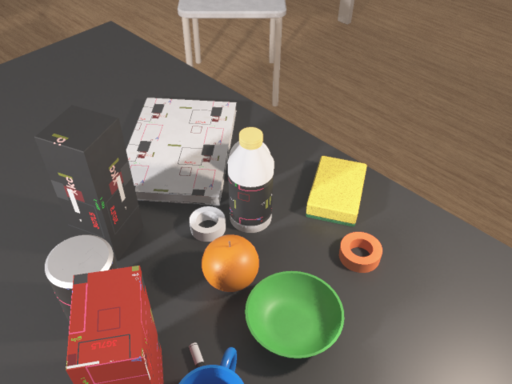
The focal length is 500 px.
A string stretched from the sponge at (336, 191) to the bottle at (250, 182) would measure 0.157 m.
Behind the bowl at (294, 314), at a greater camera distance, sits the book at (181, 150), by 0.198 m.
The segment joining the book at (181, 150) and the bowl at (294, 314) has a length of 0.344 m.
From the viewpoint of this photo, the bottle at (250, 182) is 0.655 m away.
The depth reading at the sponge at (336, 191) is 0.747 m.
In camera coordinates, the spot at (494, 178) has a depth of 1.994 m.
